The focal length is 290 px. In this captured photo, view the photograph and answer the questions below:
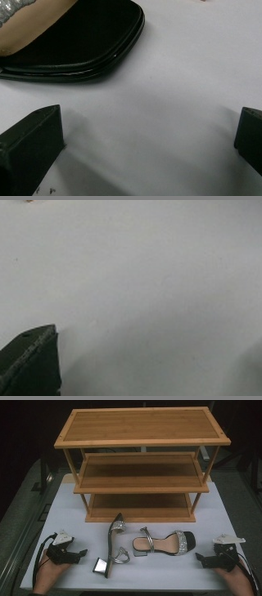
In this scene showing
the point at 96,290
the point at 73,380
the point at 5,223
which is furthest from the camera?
the point at 5,223

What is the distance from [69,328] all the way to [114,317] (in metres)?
0.018

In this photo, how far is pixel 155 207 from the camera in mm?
149

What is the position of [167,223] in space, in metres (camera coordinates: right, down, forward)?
(0.018, -0.036, 0.142)

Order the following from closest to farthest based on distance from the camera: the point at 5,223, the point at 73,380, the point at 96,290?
the point at 73,380 < the point at 96,290 < the point at 5,223

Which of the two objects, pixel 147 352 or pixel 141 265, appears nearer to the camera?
pixel 147 352

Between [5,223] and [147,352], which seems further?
[5,223]

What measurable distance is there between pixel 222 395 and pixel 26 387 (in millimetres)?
65

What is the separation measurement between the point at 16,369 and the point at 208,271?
0.089 m

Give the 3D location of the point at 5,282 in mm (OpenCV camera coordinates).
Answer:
(-53, -6, 128)

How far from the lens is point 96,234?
14.0 centimetres

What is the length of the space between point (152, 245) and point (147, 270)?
0.015m

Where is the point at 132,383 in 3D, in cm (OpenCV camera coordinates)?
(0.1, 3.0, 10.1)

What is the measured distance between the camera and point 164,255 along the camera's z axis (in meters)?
0.132

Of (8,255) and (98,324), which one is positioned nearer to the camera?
(98,324)

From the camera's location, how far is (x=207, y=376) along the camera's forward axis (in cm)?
10.1

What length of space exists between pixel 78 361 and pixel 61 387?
11mm

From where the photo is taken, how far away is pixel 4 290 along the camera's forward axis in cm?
12.5

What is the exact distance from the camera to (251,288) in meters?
0.120

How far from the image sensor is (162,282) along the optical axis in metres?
0.124

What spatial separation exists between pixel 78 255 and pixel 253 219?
0.280 ft

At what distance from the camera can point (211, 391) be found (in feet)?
0.322

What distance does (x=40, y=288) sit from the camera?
4.92 inches
